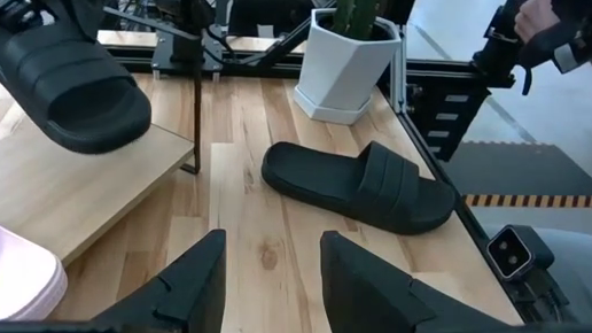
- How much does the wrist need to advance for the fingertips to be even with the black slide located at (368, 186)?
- 12.3in
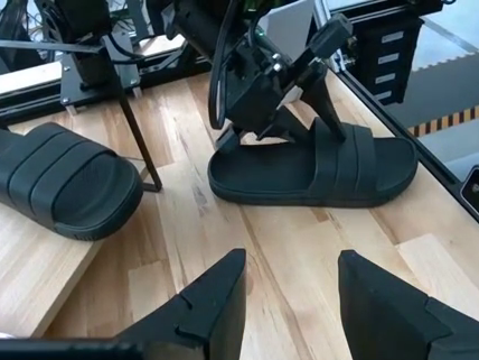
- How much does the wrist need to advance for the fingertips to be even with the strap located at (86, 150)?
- 10.6in
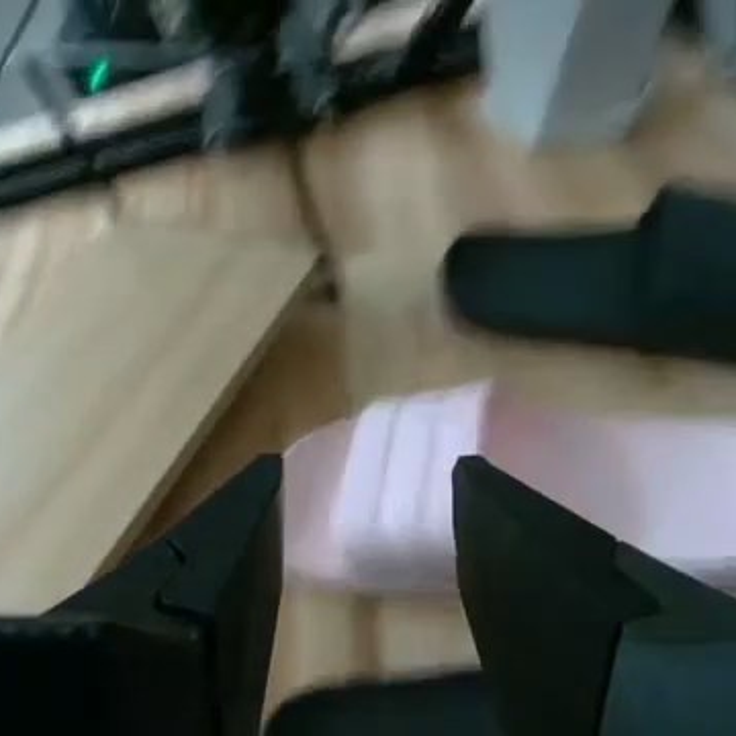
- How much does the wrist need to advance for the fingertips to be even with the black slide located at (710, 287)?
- 9.5in
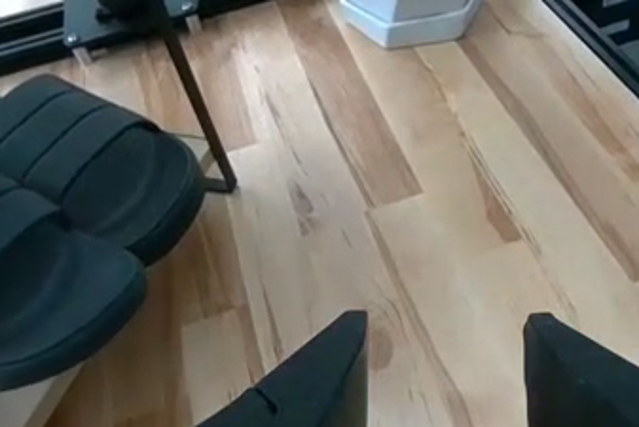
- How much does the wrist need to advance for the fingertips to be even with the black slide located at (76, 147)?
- 9.9in
